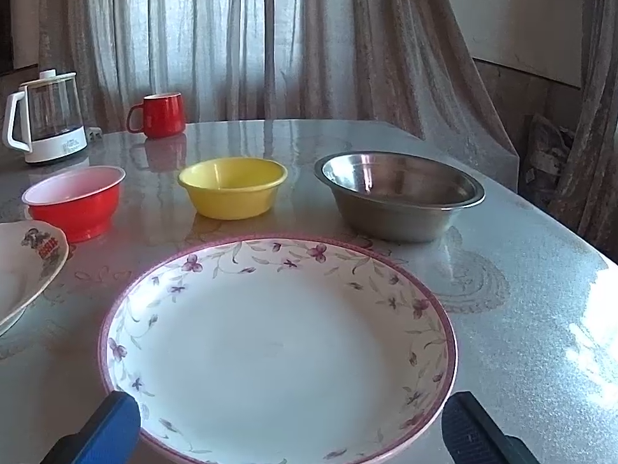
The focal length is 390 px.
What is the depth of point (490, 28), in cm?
180.5
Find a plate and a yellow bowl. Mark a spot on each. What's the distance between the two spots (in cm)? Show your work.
Plate: at (272, 360), depth: about 22.1 cm
Yellow bowl: at (219, 190), depth: about 35.0 cm
Gap in the image plane: about 13.9 cm
Depth gap = 35.0 - 22.1 = 12.9 cm
Straight-line distance = sqrt(gap in the image plane^2 + depth gap^2) = sqrt(13.9^2 + 12.9^2) = 19.0 cm
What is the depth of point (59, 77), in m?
0.550
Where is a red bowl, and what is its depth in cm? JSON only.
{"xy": [77, 202], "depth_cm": 30.9}
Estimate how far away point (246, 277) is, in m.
0.285
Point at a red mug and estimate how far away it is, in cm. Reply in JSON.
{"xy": [162, 110], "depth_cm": 68.3}
